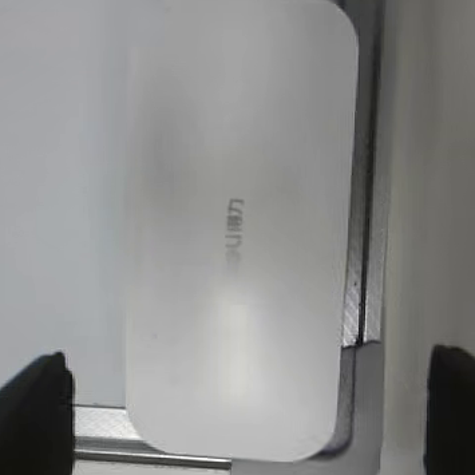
**Question:** Advance the TCP 10cm along its approach direction: would it remain short of the grey corner cap at (351,423)?
(1) Yes
(2) No
**Answer:** 2

**Question:** Estimate how far the grey corner cap at (351,423) sits to the left or right of the gripper tips.
(1) right by 3.4cm
(2) left by 3.4cm
**Answer:** 1

**Question:** How far forward of the tool tip is the eraser at (238,222), along the tool axis?
(1) 7.9cm
(2) 11.9cm
(3) 3.5cm
(4) 5.2cm
**Answer:** 1

**Question:** How far must the end effector travel sideways and vertically to aim directly at the eraser at (238,222)? I need it in centimetres.
**Answer:** Left by 0.1cm / up by 0.3cm.

